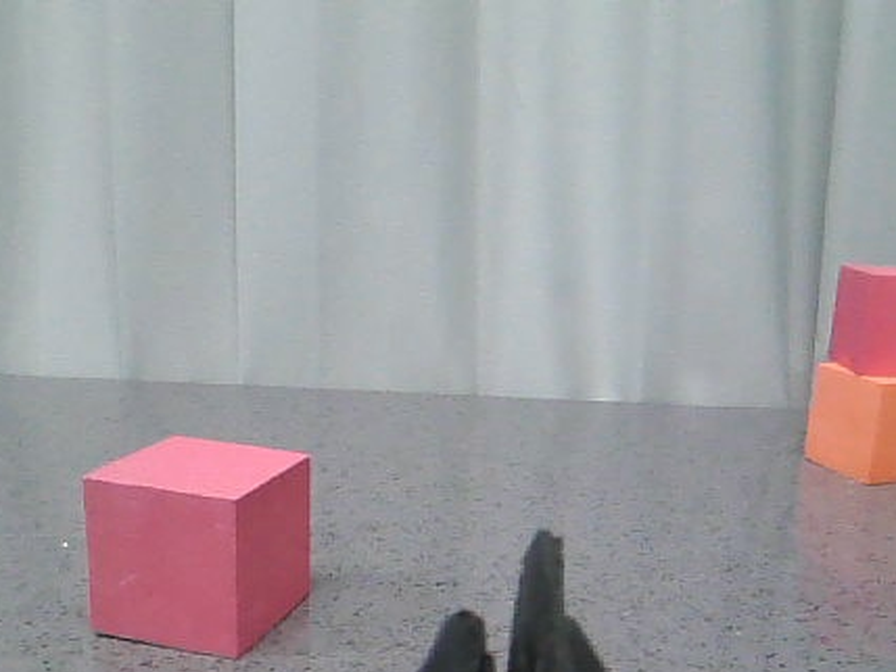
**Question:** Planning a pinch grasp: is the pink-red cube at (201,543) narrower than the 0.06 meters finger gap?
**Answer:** nope

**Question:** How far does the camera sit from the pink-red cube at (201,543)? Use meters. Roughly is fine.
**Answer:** ~0.36 meters

